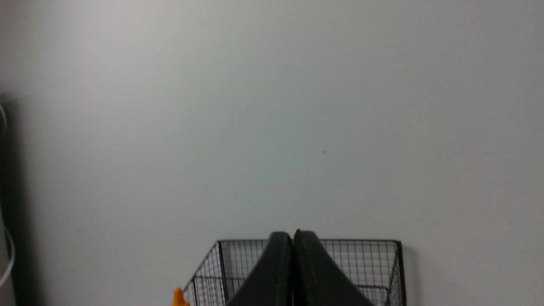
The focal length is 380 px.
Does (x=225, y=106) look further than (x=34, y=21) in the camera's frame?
No

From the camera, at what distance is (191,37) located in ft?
1.609

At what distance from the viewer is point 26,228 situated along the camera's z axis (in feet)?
2.046

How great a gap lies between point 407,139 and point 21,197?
59.2cm

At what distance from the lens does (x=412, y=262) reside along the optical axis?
0.435m

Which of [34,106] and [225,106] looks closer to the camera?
[225,106]

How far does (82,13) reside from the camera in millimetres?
539

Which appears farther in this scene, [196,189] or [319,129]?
[196,189]

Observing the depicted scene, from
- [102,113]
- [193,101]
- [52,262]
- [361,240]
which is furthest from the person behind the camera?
[52,262]

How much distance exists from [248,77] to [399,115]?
18.3cm

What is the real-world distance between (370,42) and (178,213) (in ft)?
1.083

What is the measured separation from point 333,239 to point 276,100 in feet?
0.588

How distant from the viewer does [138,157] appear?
1.769ft

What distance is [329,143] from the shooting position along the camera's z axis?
44.9 centimetres

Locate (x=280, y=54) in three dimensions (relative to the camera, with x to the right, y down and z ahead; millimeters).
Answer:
(0, -125, 455)

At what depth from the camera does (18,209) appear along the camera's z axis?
624 millimetres

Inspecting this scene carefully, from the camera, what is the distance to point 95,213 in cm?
57.6

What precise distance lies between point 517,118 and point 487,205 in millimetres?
93

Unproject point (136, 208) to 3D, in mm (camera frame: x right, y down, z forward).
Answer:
(-205, 69, 551)

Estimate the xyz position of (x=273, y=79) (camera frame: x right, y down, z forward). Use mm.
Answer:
(-8, -97, 462)

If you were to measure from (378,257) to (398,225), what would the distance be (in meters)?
0.045

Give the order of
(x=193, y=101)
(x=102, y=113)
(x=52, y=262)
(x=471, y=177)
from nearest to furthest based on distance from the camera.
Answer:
(x=471, y=177) → (x=193, y=101) → (x=102, y=113) → (x=52, y=262)

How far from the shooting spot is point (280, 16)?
1.476 ft
